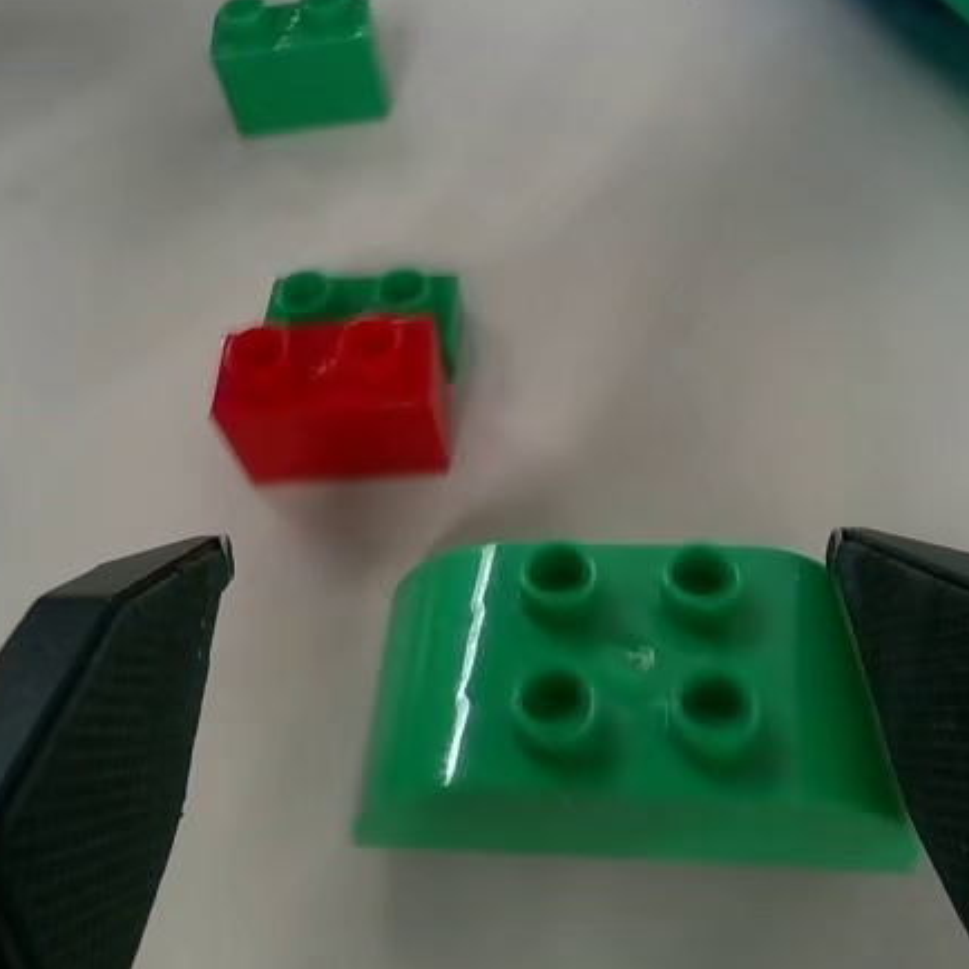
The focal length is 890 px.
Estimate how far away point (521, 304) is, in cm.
15.7
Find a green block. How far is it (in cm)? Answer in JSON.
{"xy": [586, 702], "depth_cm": 8.7}
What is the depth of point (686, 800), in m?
0.084
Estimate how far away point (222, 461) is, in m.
0.145
